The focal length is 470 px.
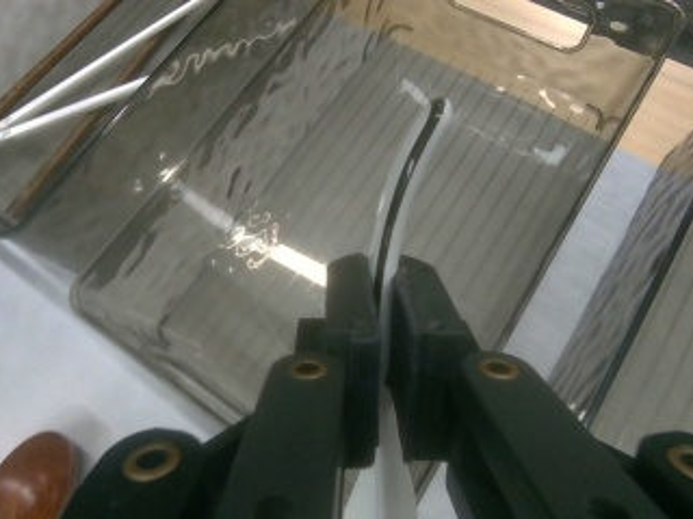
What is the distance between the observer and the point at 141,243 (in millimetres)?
206

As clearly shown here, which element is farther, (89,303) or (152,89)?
(152,89)

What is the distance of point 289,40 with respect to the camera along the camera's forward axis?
0.963 ft

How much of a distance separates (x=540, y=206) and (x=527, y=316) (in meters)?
0.065

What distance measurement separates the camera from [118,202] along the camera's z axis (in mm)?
238

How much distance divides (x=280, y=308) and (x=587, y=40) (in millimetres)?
220

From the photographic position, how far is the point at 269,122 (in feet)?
0.928

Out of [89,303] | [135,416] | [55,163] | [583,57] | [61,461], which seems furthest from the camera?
[55,163]

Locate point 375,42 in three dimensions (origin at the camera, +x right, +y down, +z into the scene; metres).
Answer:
(0.019, -0.145, 0.313)

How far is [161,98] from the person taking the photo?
228mm

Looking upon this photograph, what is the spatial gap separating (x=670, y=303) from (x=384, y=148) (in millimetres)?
175

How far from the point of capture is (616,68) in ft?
0.843

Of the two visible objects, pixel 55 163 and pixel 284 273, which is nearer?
pixel 284 273

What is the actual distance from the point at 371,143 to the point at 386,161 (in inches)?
0.60

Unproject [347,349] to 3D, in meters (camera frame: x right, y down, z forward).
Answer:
(0.000, 0.015, 0.078)

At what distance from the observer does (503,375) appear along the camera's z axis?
0.070 meters

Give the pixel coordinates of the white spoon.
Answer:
[406, 204]

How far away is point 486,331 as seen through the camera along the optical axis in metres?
0.245
